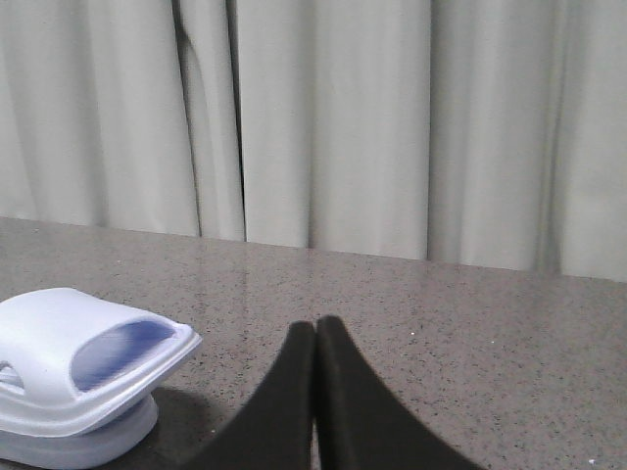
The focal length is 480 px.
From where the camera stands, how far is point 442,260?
656 mm

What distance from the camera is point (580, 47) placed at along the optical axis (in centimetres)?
55.8

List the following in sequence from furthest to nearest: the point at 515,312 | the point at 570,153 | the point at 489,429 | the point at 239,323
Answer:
the point at 570,153 → the point at 515,312 → the point at 239,323 → the point at 489,429

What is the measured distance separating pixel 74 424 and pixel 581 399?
349 mm

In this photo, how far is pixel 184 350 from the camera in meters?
0.27

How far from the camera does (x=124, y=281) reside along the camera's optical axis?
564 millimetres

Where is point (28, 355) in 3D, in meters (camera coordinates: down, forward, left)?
(0.068, 0.252, 0.150)

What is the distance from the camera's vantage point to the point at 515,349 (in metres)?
0.44

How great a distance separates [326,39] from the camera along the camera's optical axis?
2.076 ft

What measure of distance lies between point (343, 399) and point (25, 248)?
2.340ft

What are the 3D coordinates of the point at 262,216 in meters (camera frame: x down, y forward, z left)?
(-0.011, 0.693, 0.080)

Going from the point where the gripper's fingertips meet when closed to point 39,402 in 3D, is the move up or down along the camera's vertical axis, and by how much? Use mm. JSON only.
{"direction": "down", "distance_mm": 57}

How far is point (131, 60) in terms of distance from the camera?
67.9 cm

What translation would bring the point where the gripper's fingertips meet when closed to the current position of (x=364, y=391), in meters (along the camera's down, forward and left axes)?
(-0.004, -0.036, -0.007)

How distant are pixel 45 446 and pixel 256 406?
0.27 m

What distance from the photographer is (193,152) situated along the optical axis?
0.71 m

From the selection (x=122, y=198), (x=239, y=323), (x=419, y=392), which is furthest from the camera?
(x=122, y=198)

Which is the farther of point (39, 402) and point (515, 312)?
point (515, 312)

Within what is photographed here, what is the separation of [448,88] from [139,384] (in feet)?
1.66

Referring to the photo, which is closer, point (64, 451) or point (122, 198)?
point (64, 451)

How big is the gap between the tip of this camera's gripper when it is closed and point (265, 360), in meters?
0.31

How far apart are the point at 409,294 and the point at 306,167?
0.24 metres

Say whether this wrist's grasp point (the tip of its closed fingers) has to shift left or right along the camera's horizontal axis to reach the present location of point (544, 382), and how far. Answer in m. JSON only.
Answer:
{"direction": "right", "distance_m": 0.182}

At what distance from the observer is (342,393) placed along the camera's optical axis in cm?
8.1

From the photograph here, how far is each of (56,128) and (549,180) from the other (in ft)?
2.31

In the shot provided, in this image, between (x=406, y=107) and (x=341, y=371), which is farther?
(x=406, y=107)

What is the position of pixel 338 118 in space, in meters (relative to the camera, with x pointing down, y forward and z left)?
(-0.144, 0.655, -0.029)
